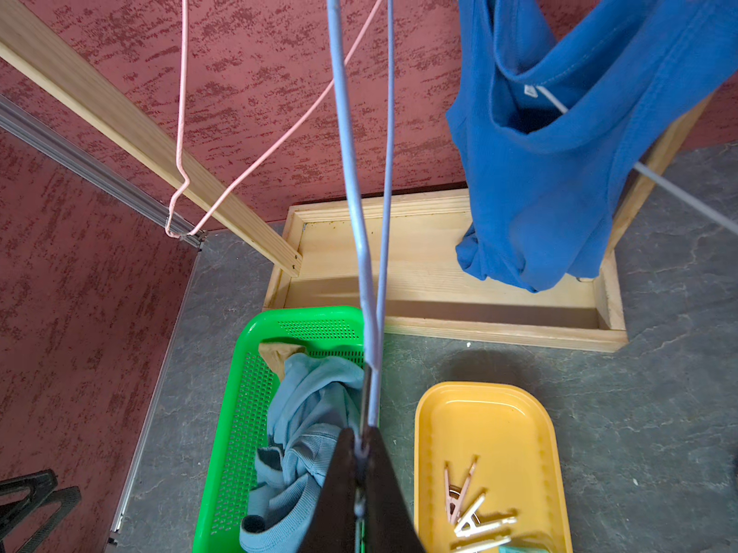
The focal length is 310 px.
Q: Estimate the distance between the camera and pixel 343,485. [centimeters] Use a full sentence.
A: In camera coordinates, pixel 343,485 has a depth of 7.2 cm.
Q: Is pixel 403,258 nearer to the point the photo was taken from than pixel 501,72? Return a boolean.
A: False
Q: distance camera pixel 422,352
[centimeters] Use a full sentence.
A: In this image, the depth of pixel 422,352 is roughly 52.6 cm.
